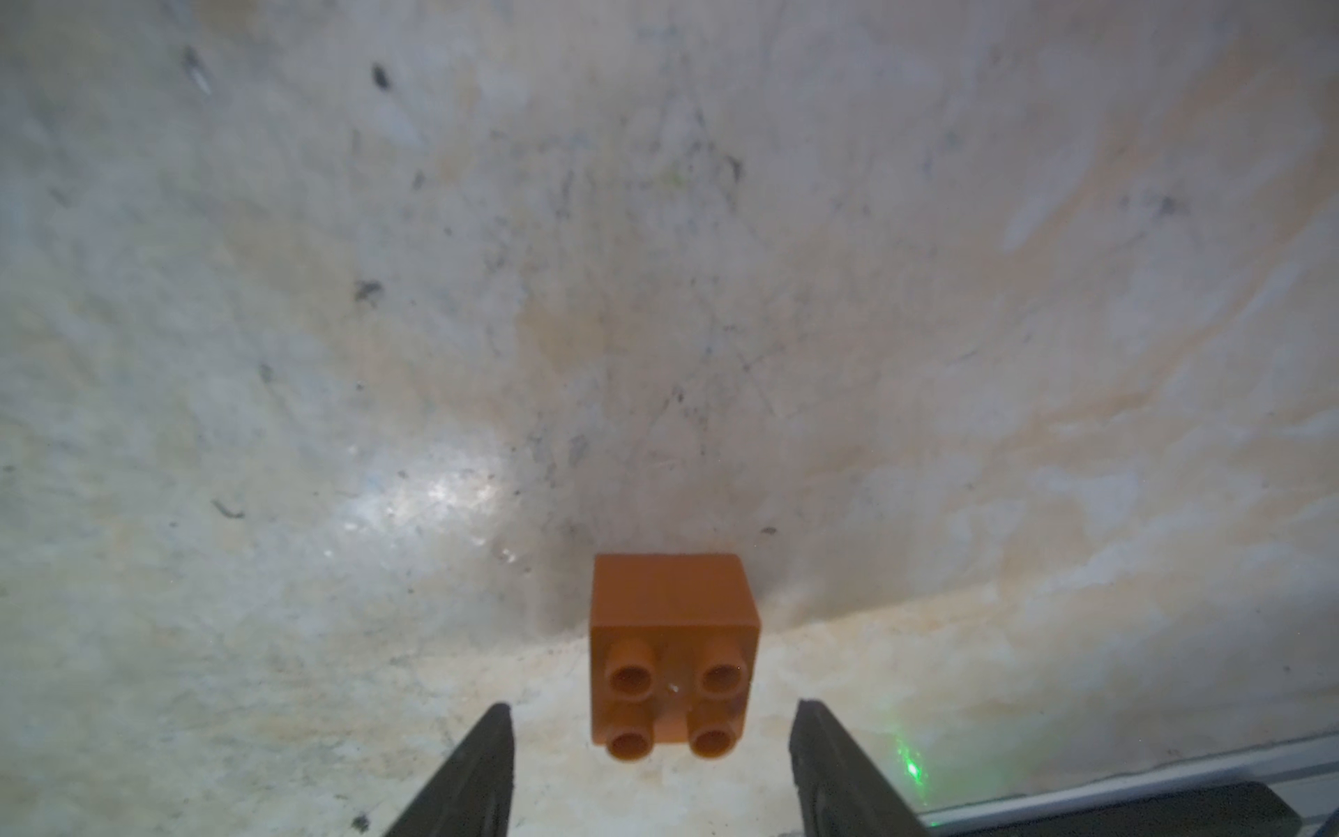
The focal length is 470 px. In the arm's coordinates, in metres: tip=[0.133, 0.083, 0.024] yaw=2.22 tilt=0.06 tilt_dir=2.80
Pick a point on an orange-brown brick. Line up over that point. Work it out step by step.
Orange-brown brick: at (674, 653)
Where the gripper would land: (664, 712)
Gap right in the image: about 0.001 m
Gap up in the image: about 0.017 m
Image right, in the arm's axes = (cos(yaw), sin(yaw)) = (cos(2.22), sin(2.22)) = (-0.605, 0.797)
Image up, in the arm's axes = (-sin(yaw), cos(yaw)) = (-0.797, -0.605)
Move = gap right * image right + gap up * image up = 0.001 * (-0.605, 0.797) + 0.017 * (-0.797, -0.605) = (-0.014, -0.009) m
Goal = tip + move = (0.133, 0.083) + (-0.014, -0.009) = (0.119, 0.074) m
Length of the move = sqrt((-0.014)^2 + (-0.009)^2) = 0.017 m
Lined up before moving (within 0.02 m)? 0.017 < 0.02, so yes
